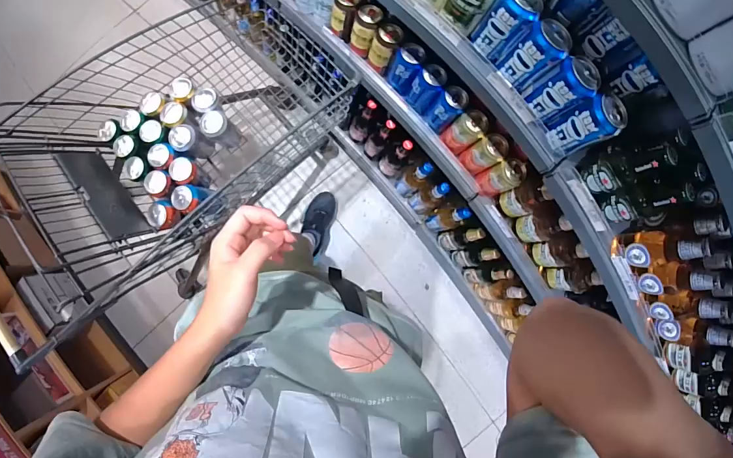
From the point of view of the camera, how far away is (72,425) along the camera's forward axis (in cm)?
25.6

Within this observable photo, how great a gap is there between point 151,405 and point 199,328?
3.75 inches

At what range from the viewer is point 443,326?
1495 mm

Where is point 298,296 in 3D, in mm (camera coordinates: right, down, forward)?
(-94, 94, 546)

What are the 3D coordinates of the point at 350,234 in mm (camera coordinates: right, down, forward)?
(-59, 22, 1469)

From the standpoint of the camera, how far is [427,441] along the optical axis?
0.889 ft

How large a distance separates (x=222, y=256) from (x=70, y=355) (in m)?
1.237

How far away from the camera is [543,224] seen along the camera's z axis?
0.852m

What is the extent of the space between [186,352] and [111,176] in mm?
684

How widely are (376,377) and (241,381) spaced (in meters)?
0.129

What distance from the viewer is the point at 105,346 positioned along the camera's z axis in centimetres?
121.4

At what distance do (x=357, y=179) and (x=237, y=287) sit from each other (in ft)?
3.909

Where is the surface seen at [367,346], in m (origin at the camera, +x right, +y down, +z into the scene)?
(0.003, 0.117, 0.390)

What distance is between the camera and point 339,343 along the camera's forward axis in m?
0.394

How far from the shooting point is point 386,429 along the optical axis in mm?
294

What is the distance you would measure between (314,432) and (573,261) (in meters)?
0.743

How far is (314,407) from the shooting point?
29.3 centimetres

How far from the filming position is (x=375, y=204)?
4.939 ft
